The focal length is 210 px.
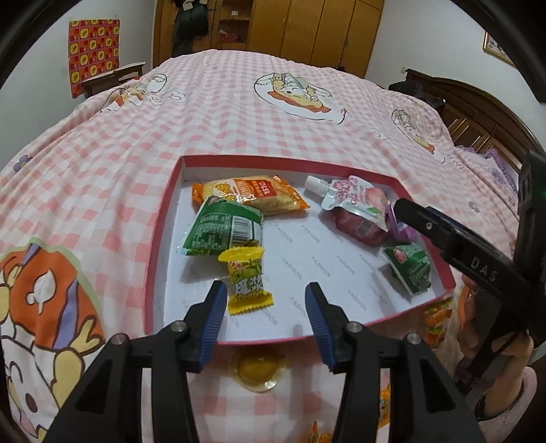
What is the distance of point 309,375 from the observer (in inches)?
4.70

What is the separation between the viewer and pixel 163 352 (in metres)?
0.06

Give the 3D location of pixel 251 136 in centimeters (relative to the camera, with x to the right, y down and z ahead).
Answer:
(-1.9, -14.7, 29.4)

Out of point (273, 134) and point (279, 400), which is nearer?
point (279, 400)

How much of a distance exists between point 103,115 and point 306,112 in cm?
49.1

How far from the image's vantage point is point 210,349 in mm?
80

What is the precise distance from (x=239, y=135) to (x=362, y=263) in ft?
0.79

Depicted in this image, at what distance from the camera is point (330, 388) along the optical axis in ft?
0.38

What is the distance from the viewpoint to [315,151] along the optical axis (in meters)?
0.31

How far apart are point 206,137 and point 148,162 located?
0.313ft

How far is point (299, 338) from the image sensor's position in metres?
0.10

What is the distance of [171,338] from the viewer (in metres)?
0.07

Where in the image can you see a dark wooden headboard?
(478, 112)

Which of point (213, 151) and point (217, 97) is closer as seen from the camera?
point (213, 151)

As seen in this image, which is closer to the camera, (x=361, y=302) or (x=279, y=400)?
(x=279, y=400)

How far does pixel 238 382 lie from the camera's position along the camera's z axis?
0.11 metres

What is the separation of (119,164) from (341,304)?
11.68 inches

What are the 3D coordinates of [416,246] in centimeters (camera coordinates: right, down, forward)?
(15.3, 1.3, 16.9)
